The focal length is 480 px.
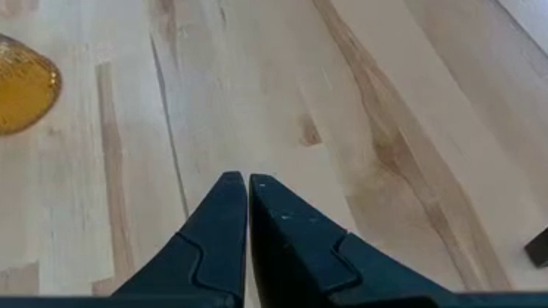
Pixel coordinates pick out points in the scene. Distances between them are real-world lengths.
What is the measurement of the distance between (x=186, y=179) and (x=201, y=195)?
0.014 meters

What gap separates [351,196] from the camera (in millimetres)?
269

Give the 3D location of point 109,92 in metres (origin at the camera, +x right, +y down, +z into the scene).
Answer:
(-0.113, -0.042, 0.317)

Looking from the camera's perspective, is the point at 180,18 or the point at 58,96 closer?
the point at 58,96

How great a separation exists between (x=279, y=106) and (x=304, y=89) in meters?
0.020

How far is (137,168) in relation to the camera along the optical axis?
287mm

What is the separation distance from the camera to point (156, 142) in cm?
29.5

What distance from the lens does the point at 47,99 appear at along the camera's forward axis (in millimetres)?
311

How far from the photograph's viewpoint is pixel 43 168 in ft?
0.956

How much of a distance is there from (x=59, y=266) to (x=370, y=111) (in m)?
0.200

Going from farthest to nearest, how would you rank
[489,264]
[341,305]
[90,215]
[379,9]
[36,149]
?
[379,9] > [36,149] > [90,215] > [489,264] > [341,305]

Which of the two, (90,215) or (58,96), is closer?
(90,215)

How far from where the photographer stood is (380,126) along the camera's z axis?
0.289 metres

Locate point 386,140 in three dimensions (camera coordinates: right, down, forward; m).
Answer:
(0.063, -0.008, 0.284)

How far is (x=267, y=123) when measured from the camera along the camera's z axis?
29.6 centimetres

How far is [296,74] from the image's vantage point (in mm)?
312

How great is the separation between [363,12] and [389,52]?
0.127 ft

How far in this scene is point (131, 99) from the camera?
313 mm

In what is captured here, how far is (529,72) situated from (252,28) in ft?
0.565

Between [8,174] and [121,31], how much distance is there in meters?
0.131

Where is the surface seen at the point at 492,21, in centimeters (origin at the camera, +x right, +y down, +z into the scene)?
(13.8, -8.5, 32.1)

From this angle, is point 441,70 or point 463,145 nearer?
point 463,145

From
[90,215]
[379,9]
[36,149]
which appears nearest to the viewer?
[90,215]
